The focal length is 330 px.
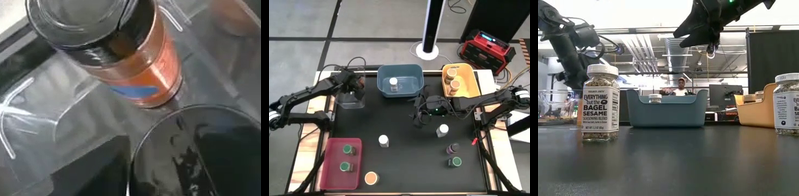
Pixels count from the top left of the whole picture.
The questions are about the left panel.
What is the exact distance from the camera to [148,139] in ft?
0.327

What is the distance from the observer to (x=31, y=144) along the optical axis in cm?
23.5

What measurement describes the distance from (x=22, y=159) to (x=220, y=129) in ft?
0.567

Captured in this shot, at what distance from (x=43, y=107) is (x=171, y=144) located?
15.8 centimetres

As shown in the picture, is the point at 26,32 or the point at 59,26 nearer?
the point at 59,26

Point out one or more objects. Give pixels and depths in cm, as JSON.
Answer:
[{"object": "dark-lidded spice jar", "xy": [209, 185], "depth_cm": 9.1}]

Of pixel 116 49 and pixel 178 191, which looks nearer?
pixel 178 191

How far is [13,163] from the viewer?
0.771 feet

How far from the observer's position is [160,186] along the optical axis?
0.095 m

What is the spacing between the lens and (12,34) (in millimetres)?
239

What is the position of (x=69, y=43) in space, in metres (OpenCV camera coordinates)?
(-0.021, -0.019, 0.120)

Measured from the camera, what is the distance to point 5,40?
0.240m

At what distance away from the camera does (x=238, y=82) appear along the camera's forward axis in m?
0.204

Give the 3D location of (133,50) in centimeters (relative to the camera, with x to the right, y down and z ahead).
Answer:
(0.1, -1.9, 13.1)

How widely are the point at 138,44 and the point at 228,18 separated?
0.110m

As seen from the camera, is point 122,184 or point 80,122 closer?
point 122,184

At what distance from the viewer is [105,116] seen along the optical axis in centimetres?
22.3

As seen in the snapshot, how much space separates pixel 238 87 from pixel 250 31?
4.0cm
